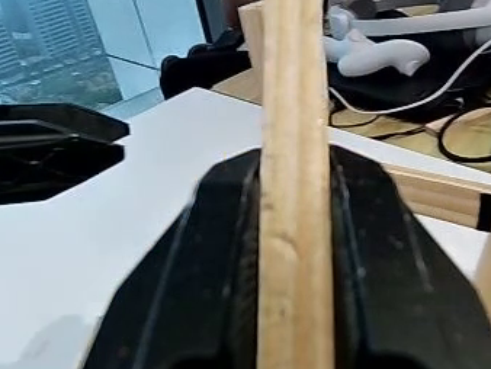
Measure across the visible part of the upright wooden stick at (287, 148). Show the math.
Actual size ≈ 1.2 cm
Opposite edges: (262, 148), (329, 148)
Size in the image = 329 − 262 = 67 px
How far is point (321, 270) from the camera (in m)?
0.07
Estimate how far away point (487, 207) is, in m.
0.23
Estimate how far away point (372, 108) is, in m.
0.63
